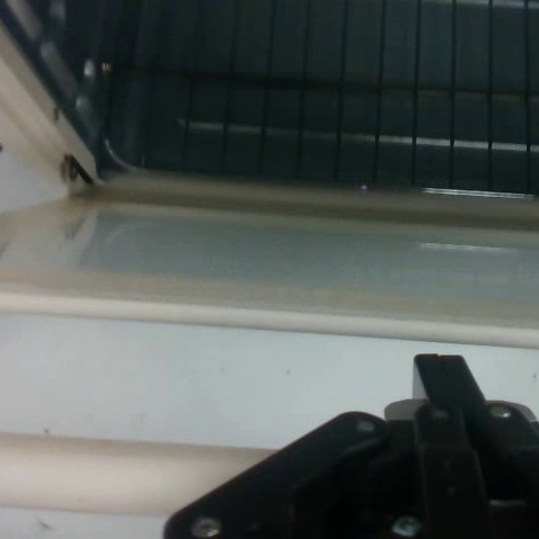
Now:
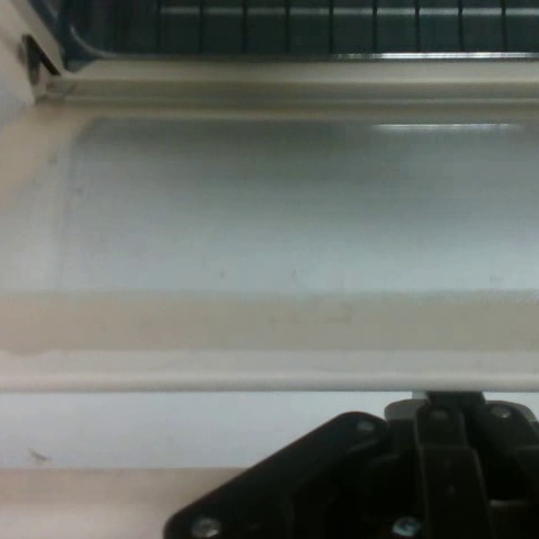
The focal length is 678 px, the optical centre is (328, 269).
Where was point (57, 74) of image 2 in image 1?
[91, 182]
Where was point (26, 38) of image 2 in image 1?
[68, 158]
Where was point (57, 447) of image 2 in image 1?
[63, 519]
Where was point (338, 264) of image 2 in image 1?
[329, 365]
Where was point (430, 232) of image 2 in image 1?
[414, 340]
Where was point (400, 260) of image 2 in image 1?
[385, 364]
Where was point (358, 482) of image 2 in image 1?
moved
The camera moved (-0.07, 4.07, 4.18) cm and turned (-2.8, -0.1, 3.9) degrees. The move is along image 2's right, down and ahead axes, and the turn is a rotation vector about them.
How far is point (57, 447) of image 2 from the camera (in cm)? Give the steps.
In image 1: (63, 519)
Lens distortion: small
Without the rotation = (63, 519) rotated by (2.8, 0.1, -3.9) degrees = (85, 499)
Disparity in y = 499 − 447 = 52 px
Pixels from centre = 499 − 269 = 230 px
Depth = (focal length × move down − pixels from centre × move ahead) ÷ disparity = (678 × 4.07 − 230 × 4.18) ÷ 52 = (2759.46 − 961.4) ÷ 52 = 1798.06 ÷ 52 = 34.6 cm
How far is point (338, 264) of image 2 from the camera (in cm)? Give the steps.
In image 1: (329, 365)
Lens distortion: small
Without the rotation = (329, 365) rotated by (2.8, 0.1, -3.9) degrees = (336, 331)
Disparity in y = 331 − 264 = 67 px
Pixels from centre = 331 − 269 = 62 px
Depth = (focal length × move down − pixels from centre × move ahead) ÷ disparity = (678 × 4.07 − 62 × 4.18) ÷ 67 = (2759.46 − 259.16) ÷ 67 = 2500.3 ÷ 67 = 37.3 cm
